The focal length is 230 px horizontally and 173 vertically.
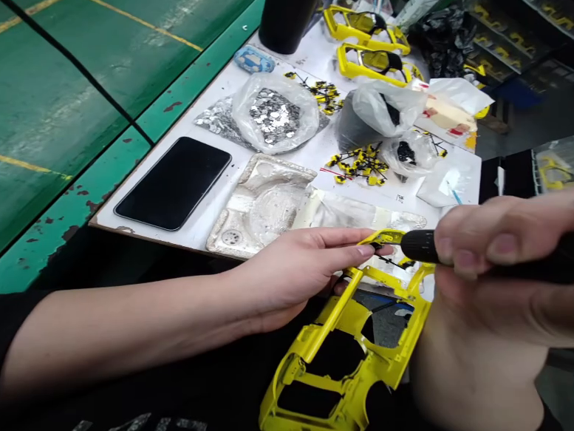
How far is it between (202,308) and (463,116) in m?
0.624

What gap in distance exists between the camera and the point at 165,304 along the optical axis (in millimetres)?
175

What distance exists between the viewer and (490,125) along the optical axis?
1.835 m

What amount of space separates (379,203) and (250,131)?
0.264m

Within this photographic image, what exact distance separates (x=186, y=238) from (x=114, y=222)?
0.269ft

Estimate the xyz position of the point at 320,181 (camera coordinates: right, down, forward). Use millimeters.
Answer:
(57, -74, 377)

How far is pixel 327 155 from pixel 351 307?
305 millimetres

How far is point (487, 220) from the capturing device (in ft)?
0.367

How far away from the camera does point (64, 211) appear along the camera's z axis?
0.284 metres

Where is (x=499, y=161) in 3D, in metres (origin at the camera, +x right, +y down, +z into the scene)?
(0.717, -0.241, 0.724)

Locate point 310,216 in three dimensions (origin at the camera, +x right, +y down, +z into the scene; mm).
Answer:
(36, 1, 341)

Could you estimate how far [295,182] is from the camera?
0.313m

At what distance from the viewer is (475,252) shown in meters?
0.114

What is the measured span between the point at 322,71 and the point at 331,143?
0.231 metres

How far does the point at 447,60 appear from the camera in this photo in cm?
51.4

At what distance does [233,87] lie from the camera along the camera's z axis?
1.196 ft

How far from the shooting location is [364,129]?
0.378 metres

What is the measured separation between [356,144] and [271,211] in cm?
23.8
